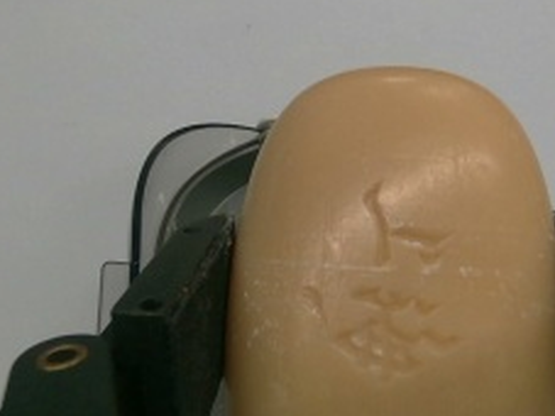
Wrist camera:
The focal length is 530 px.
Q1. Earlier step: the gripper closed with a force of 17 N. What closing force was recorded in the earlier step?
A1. 17 N

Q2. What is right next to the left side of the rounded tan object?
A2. A dark, angular gripper part is right next to its left side.

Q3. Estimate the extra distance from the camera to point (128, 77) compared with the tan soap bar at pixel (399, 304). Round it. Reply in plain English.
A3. Looks like 18 cm.

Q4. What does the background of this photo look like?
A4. It is a plain, pale grey surface.

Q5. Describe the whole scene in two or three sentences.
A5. A smooth, rounded tan bar that looks like soap fills much of the right side of the view, with character-like marks pressed into its face. Dark gripper parts and a clear, curved piece with a dark edge are to its left. The background is plain and pale grey.

